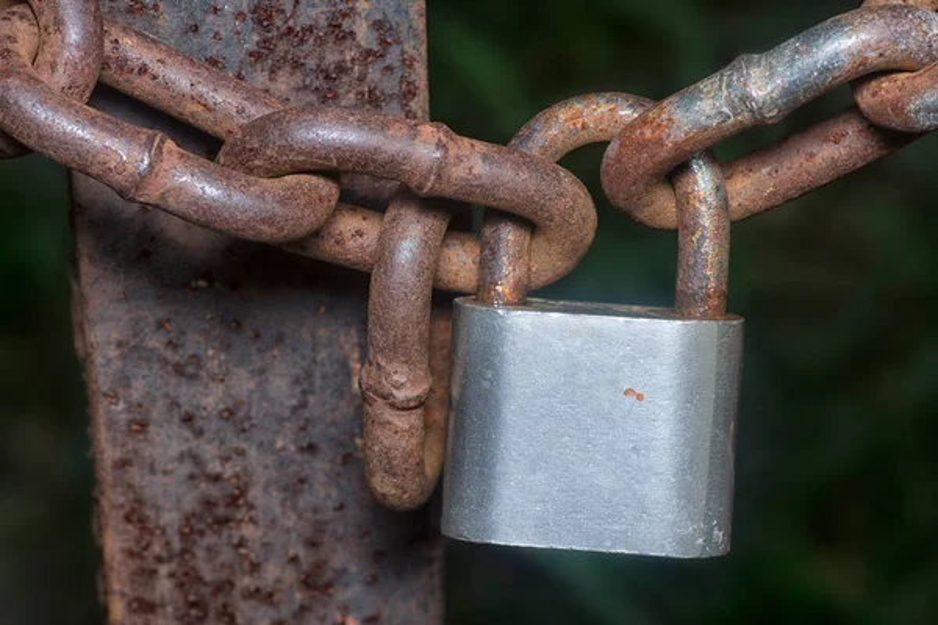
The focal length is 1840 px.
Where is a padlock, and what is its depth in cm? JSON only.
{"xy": [602, 408], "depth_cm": 27.3}
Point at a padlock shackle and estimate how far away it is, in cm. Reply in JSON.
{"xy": [687, 183], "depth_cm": 26.8}
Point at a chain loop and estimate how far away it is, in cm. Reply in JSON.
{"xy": [429, 171], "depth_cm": 25.3}
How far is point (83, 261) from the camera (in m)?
0.288
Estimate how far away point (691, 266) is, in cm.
27.3
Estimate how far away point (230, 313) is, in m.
0.292
